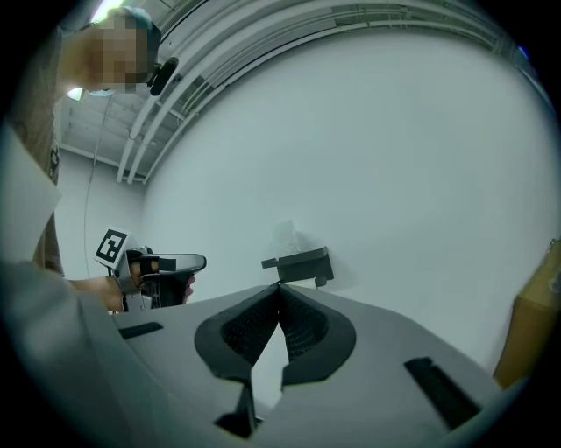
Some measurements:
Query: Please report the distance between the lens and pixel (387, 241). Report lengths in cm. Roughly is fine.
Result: 30cm
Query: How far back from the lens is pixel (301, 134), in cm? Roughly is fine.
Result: 47cm
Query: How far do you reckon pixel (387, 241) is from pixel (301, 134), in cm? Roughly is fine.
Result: 48cm
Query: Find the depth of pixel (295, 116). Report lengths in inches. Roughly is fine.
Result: 20in
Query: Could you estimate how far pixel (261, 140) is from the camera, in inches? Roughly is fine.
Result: 22in
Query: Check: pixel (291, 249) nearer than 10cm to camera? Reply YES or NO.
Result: NO
